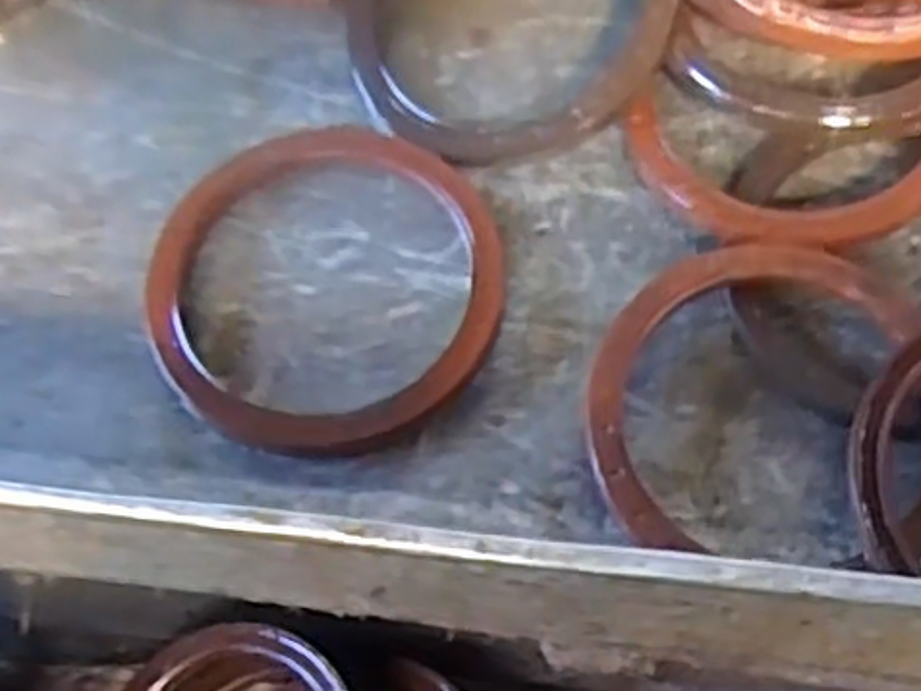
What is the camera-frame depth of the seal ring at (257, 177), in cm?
53.0
